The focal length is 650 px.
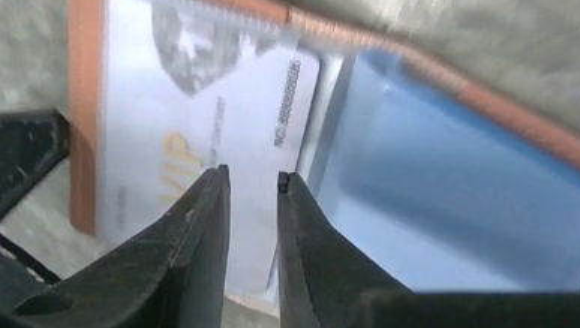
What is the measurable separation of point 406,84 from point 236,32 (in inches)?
1.58

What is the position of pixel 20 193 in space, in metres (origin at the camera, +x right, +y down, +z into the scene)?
(-0.076, 0.008, 0.183)

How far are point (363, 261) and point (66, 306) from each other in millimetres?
40

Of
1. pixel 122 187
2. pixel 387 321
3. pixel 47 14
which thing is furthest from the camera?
pixel 47 14

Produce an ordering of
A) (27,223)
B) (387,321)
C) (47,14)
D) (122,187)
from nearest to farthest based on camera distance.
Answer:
(387,321) < (122,187) < (47,14) < (27,223)

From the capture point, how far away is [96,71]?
0.17 metres

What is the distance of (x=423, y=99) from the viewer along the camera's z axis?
14.2 cm

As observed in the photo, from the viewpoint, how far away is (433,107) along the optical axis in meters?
0.14

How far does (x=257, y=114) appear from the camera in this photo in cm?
15.8

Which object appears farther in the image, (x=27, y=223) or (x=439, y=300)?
(x=27, y=223)

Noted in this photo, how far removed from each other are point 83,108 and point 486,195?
10.9 cm

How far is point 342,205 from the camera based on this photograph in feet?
0.53

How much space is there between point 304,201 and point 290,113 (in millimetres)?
39

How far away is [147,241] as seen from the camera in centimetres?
9.9

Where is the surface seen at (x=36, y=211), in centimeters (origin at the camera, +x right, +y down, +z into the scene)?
(-11.5, 2.1, 29.6)

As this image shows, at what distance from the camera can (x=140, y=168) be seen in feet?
0.60

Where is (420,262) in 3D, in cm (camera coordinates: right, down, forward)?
(3.0, 2.3, 15.5)

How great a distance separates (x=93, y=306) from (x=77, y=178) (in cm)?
13.5

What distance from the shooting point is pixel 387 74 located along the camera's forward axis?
0.477 feet

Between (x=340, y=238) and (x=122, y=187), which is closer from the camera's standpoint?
(x=340, y=238)

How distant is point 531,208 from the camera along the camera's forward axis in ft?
0.45

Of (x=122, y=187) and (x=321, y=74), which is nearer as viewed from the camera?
(x=321, y=74)
